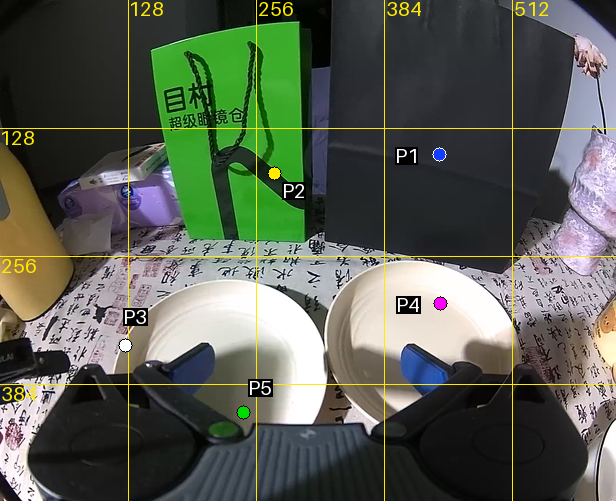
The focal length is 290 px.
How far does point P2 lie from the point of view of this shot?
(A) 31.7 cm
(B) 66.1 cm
A

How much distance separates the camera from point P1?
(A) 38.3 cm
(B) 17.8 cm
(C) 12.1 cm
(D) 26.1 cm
D

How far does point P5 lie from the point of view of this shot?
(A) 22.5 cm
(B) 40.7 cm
A

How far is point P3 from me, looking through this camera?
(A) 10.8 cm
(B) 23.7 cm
B

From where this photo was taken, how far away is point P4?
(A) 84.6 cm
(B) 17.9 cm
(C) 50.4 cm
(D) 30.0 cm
D

